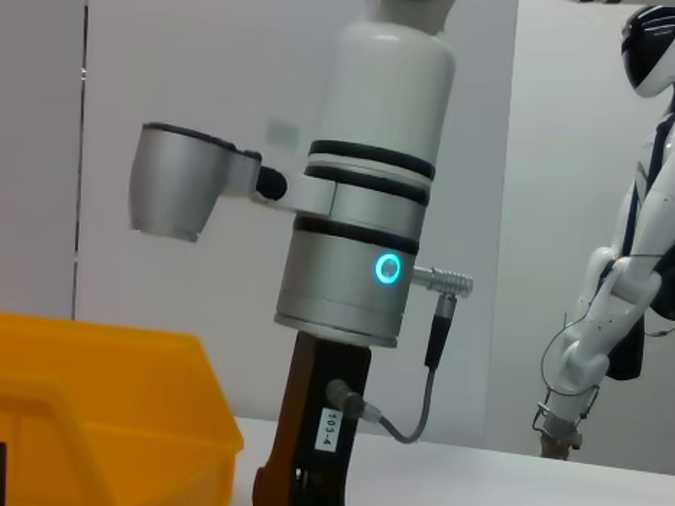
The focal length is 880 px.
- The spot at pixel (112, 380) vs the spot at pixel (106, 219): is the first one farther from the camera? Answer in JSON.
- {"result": false}
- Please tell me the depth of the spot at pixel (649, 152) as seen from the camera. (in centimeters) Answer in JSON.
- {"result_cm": 196.0}
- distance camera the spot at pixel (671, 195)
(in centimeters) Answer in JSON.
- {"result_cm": 182.9}
